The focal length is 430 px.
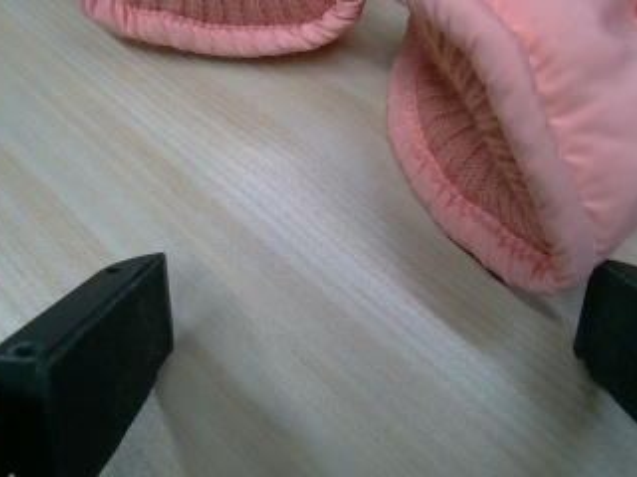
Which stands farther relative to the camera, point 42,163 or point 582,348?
point 42,163

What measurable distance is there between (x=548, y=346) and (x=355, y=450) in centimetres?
4.9

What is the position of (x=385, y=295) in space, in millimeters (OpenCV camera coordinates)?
(16, 14, 104)

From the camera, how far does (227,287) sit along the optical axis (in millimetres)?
106

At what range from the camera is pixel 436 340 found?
0.322 ft

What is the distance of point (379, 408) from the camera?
92mm

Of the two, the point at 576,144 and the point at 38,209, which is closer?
the point at 576,144

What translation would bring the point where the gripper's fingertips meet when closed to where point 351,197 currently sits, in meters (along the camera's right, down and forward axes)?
(-0.003, -0.017, 0.004)

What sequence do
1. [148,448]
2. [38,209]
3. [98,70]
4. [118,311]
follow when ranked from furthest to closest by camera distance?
1. [98,70]
2. [38,209]
3. [148,448]
4. [118,311]

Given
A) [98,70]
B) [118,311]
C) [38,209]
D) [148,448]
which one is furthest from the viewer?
[98,70]

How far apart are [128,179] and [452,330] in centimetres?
9.4

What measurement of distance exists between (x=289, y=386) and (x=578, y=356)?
0.064m

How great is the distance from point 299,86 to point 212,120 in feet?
0.095

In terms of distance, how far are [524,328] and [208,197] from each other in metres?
0.086

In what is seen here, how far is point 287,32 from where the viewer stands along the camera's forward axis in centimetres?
13.3

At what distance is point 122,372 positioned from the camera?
6.7 centimetres

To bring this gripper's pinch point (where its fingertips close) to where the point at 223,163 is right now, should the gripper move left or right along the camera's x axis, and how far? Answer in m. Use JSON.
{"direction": "left", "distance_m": 0.038}

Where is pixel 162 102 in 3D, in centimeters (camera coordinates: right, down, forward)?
(-4.8, -4.2, 13.4)

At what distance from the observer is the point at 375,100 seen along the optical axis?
0.132 meters

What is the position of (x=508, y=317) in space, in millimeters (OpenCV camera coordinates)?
(45, 18, 100)

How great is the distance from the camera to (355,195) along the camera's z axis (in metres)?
0.116

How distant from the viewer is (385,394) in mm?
93

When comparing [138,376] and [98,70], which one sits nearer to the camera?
[138,376]

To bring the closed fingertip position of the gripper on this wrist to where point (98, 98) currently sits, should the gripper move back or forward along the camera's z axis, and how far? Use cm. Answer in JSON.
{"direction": "forward", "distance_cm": 2.3}

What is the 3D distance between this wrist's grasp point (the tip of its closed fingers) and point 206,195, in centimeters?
4.6

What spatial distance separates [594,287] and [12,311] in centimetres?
12.7

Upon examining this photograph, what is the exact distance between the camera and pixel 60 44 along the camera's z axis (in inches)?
5.77
